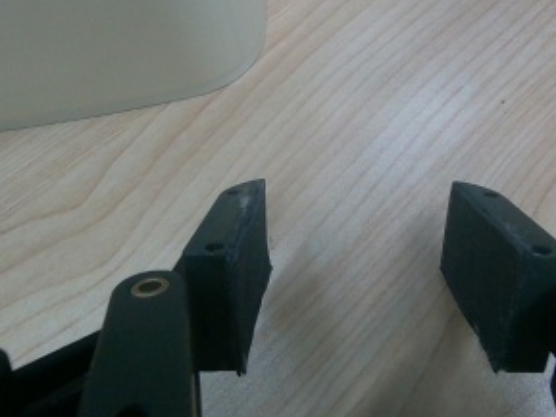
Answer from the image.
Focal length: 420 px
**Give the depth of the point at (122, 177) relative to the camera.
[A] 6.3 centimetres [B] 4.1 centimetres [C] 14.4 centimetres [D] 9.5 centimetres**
C

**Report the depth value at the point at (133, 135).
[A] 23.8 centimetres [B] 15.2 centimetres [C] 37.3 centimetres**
B

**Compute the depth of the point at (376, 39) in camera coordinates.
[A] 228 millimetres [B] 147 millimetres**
B

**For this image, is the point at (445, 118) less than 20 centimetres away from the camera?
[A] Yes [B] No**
A

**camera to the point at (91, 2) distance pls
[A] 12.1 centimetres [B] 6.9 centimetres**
A

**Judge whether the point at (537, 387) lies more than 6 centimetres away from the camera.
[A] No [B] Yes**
B

